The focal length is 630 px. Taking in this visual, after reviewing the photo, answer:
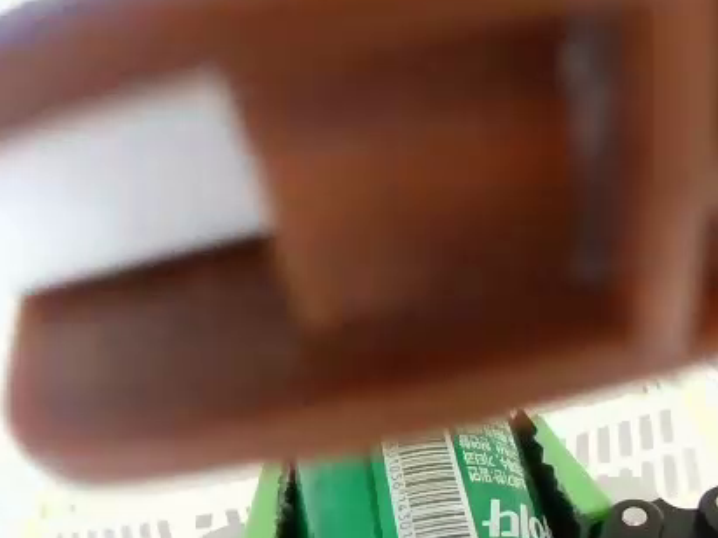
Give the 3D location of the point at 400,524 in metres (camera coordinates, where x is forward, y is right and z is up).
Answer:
(0.097, 0.007, -0.042)

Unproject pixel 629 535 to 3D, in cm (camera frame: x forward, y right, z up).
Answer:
(8.7, 4.3, -4.2)

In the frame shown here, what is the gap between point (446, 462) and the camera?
10.6 cm

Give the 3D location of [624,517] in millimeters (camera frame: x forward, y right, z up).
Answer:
(91, 43, -41)

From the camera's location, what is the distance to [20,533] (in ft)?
0.957

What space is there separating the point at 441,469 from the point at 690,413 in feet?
0.755

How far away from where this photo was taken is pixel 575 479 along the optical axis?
10.7 cm

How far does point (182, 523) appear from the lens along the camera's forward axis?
0.982ft

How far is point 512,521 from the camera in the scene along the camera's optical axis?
0.321ft

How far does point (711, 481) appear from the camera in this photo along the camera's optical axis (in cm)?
24.2

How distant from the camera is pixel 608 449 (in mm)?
275

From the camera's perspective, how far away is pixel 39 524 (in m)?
0.307

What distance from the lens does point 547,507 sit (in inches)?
4.28
